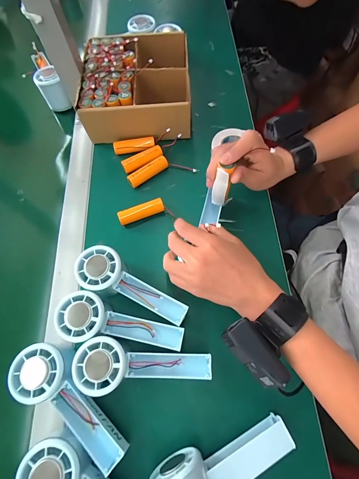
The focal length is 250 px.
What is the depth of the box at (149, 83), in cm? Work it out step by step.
Edges: (78, 90), (190, 90)
Physical size ≈ 20.5 cm
Size in pixels = 190 − 78 = 112 px
Distance = focal length × physical size / size in pixels = 250 × 20.5 / 112 = 45.8 cm
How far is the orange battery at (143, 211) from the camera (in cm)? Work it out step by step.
Edges: (118, 220), (163, 203)
Physical size ≈ 7.4 cm
Size in pixels = √((163 − 118)² + (220 − 203)²) = 48 px
Distance = focal length × physical size / size in pixels = 250 × 7.4 / 48 = 38.5 cm
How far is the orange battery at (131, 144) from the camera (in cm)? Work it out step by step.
Edges: (113, 148), (155, 142)
Physical size ≈ 7.3 cm
Size in pixels = √((155 − 113)² + (148 − 142)²) = 42 px
Distance = focal length × physical size / size in pixels = 250 × 7.3 / 42 = 43.5 cm
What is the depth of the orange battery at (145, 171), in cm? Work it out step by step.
Edges: (129, 183), (166, 160)
Physical size ≈ 7.3 cm
Size in pixels = √((166 − 129)² + (183 − 160)²) = 44 px
Distance = focal length × physical size / size in pixels = 250 × 7.3 / 44 = 41.5 cm
